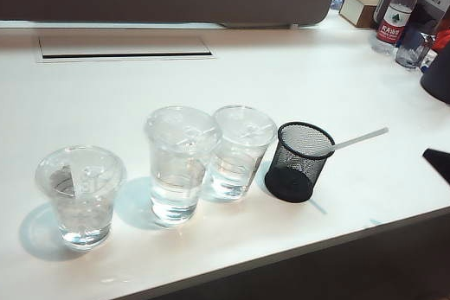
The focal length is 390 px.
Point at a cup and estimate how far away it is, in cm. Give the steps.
Pixel: (80, 179)
Edge pixels: (68, 147), (107, 234)
Span in pixels = √((107 − 68)² + (234 − 147)²) = 95 px
True span ≈ 12.1 cm
Distance from the camera = focal length × true span / span in pixels = 390 × 12.1 / 95 = 49.7 cm
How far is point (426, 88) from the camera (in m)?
1.041
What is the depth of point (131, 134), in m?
0.684
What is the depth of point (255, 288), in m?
1.337
